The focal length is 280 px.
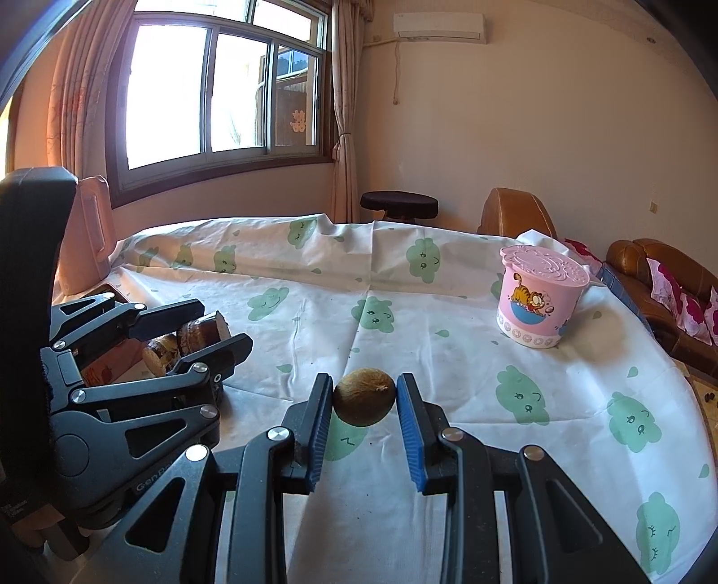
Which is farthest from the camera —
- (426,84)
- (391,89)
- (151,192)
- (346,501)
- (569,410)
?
(391,89)

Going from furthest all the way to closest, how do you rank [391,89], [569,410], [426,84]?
[391,89], [426,84], [569,410]

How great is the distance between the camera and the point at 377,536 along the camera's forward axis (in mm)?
109

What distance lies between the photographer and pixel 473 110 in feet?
5.507

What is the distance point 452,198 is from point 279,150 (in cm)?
144.5

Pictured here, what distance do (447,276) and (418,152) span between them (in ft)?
7.199

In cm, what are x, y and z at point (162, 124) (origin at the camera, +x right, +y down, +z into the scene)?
(-101.8, -94.2, 88.2)

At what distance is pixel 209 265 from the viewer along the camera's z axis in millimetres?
376

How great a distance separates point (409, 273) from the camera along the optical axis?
0.337 metres

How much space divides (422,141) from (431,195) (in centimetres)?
48.9

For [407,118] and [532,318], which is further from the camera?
[407,118]

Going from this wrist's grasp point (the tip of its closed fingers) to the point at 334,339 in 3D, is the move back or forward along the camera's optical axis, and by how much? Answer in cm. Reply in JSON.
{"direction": "forward", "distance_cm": 11.9}

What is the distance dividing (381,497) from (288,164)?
1.999 meters

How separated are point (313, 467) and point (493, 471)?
5.1cm

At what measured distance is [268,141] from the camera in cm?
154.0

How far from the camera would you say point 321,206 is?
2155 millimetres

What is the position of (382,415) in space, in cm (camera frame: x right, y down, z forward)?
(0.9, 4.7, 11.5)

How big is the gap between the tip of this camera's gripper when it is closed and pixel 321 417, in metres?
0.042

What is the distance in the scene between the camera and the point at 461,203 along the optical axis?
83.20 inches

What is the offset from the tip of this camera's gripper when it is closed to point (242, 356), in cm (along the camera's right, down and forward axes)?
(-7.1, -0.9, 2.1)

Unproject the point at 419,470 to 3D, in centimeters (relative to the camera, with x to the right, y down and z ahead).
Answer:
(1.6, 4.6, 6.8)

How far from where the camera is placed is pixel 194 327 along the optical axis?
14.1 centimetres

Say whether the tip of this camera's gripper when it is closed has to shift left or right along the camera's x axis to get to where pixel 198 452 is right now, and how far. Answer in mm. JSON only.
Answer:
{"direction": "left", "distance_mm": 49}

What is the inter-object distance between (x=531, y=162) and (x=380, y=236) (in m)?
2.165

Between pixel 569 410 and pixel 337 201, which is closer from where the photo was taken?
pixel 569 410

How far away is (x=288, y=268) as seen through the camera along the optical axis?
0.356m
